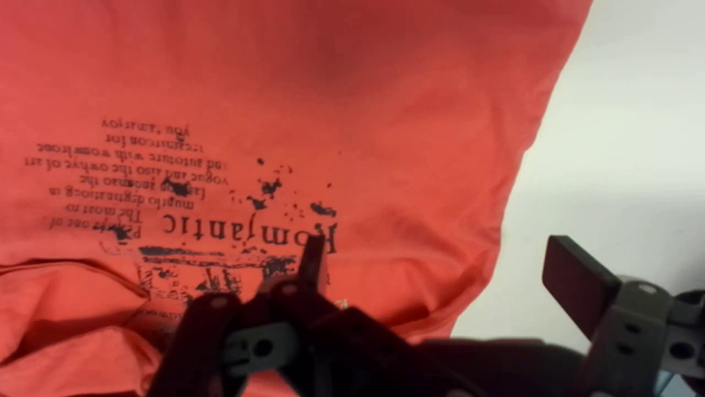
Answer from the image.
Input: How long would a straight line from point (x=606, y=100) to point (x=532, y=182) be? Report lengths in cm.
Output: 6.2 cm
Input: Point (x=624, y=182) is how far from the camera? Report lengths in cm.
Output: 26.1 cm
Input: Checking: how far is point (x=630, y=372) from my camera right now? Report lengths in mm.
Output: 77 mm
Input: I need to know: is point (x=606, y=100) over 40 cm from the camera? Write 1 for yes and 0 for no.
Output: 0
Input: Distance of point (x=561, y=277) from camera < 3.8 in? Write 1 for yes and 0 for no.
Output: 0
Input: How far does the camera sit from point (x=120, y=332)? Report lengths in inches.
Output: 11.4 in
